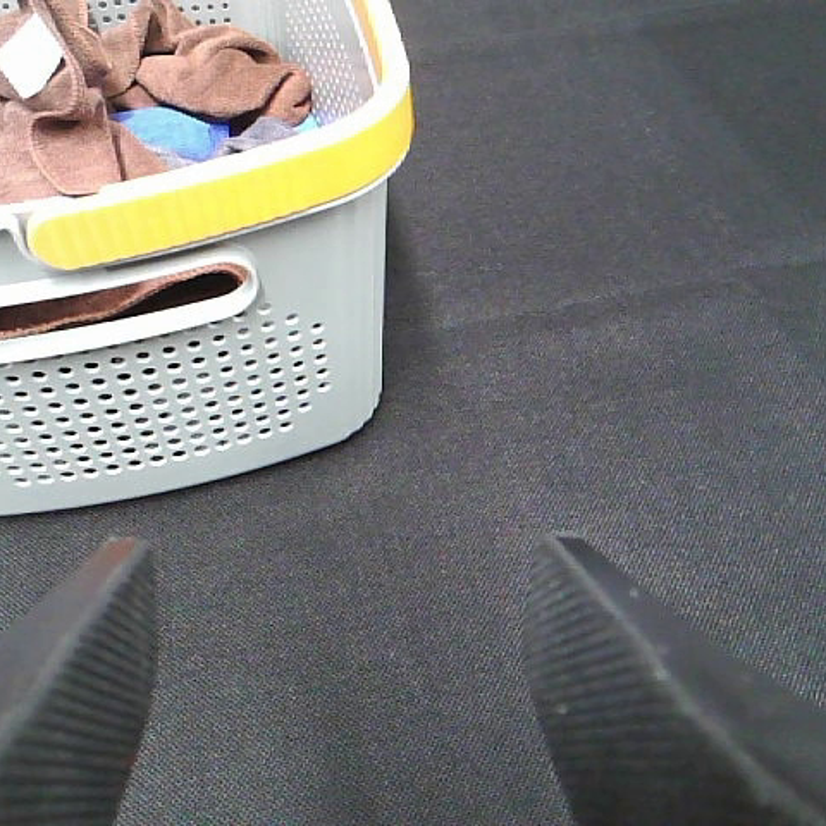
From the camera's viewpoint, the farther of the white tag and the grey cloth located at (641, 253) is the grey cloth.
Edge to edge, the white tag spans 3.2cm.
